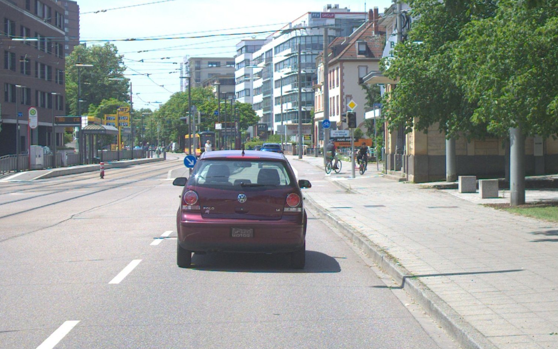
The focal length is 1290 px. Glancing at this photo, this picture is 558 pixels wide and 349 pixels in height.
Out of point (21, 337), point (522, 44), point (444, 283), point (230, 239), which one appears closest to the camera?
point (21, 337)

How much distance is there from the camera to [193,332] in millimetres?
10772

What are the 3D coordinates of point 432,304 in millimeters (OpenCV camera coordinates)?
(1455, 1221, 12251)

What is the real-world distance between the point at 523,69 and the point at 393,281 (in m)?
15.0

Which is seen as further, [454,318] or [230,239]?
[230,239]

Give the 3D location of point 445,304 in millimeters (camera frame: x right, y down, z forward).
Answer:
(1533, 1183, 11910)

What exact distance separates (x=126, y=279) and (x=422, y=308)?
3888 mm

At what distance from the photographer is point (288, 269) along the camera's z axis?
16.4 m

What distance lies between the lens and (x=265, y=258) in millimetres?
15275

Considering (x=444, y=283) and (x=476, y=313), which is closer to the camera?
(x=476, y=313)

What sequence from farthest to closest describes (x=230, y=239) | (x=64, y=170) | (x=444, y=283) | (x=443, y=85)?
(x=64, y=170)
(x=443, y=85)
(x=230, y=239)
(x=444, y=283)

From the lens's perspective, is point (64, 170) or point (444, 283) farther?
point (64, 170)

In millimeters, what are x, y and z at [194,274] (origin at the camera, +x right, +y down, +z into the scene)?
(-1010, 1188, 15532)

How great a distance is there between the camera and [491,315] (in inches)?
433

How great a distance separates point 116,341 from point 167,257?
755 centimetres

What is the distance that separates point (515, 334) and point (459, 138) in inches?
1233

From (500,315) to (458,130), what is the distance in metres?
31.2

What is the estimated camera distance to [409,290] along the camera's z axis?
46.6ft

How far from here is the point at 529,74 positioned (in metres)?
31.4

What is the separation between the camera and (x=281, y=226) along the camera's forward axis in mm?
15225

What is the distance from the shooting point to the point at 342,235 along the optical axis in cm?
2299

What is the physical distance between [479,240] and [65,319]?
915cm

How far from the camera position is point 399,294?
539 inches
